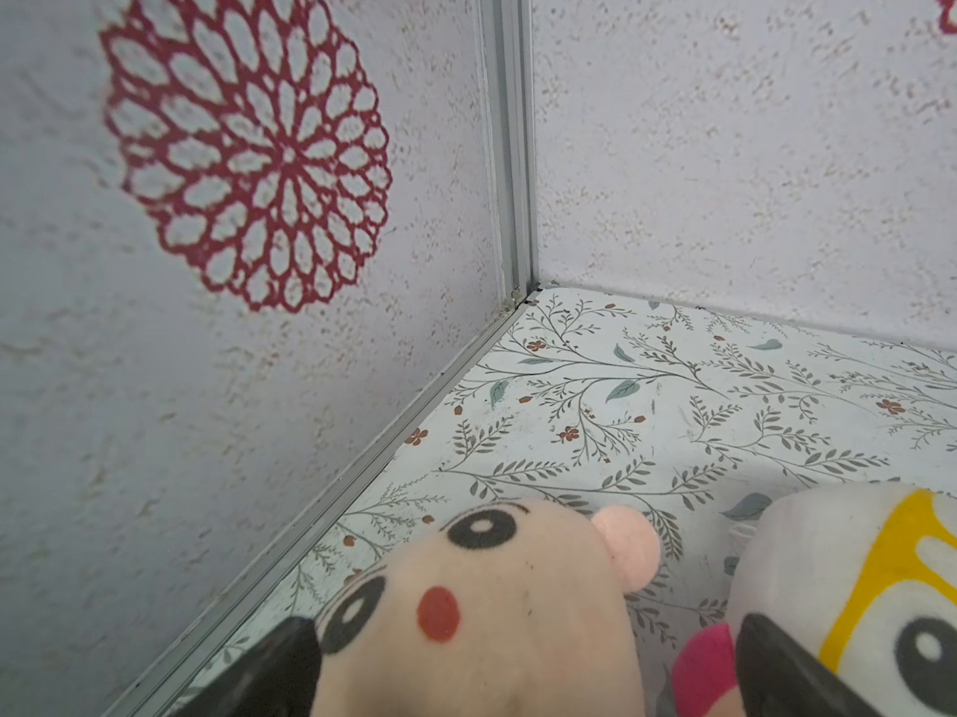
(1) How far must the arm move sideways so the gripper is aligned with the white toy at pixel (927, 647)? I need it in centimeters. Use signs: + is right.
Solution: +10.1
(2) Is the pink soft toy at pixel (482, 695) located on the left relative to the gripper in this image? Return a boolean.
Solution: true
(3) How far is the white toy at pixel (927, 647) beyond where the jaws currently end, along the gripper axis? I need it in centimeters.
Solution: 1.1
